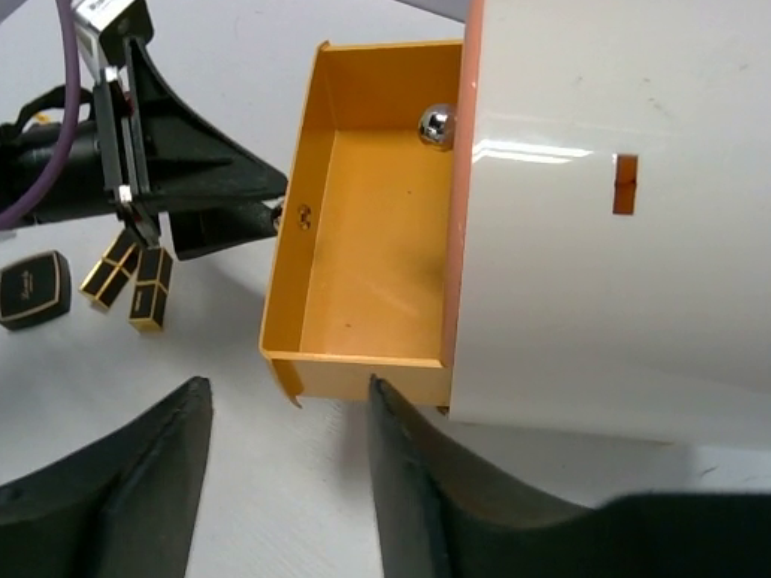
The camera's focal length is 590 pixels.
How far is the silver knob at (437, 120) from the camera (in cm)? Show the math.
True span: about 2.0 cm
Endpoints: (437, 105), (437, 148)
Span in the image = 148 - 105 = 43 px
Depth = focal length * true span / span in the image = 590 * 2.0 / 43 = 27.4 cm
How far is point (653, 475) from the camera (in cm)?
38.5
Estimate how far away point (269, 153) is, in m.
0.58
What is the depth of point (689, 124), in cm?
20.8
